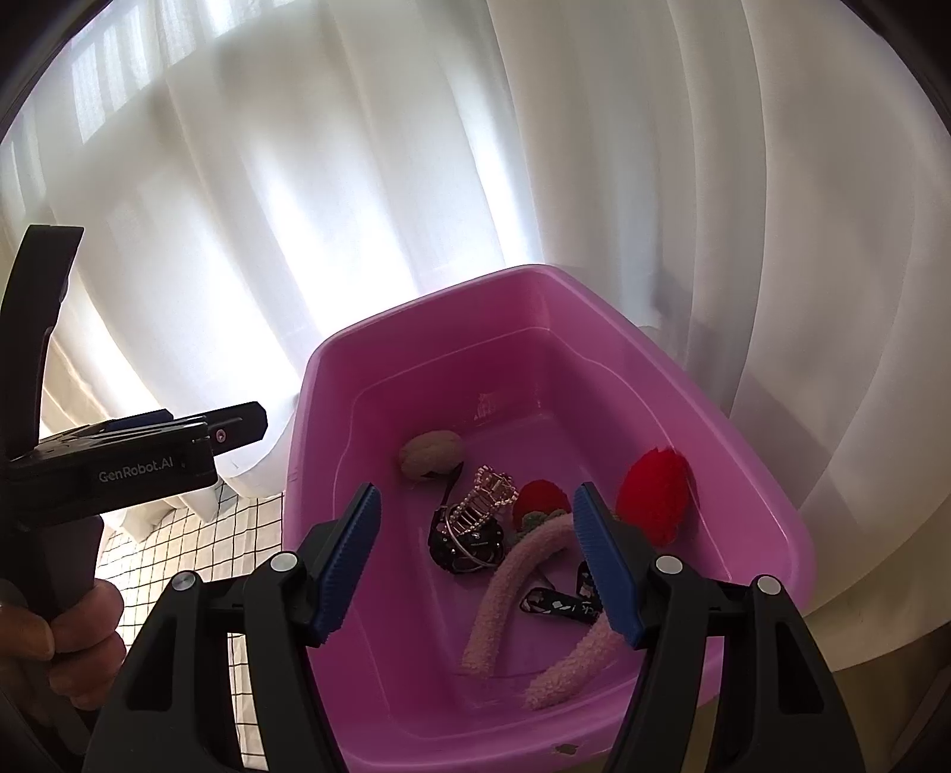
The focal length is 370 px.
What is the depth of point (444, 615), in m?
0.257
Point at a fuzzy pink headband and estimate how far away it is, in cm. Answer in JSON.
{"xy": [505, 583], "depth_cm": 24.2}
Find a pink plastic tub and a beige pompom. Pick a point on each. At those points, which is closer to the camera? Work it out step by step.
Pink plastic tub: pixel (762, 478), depth ≈ 13.0 cm
Beige pompom: pixel (431, 452), depth ≈ 34.1 cm
Compare the depths: 13.0 < 34.1
Closer to the camera: pink plastic tub
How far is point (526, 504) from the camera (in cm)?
28.0
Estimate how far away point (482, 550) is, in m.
0.269
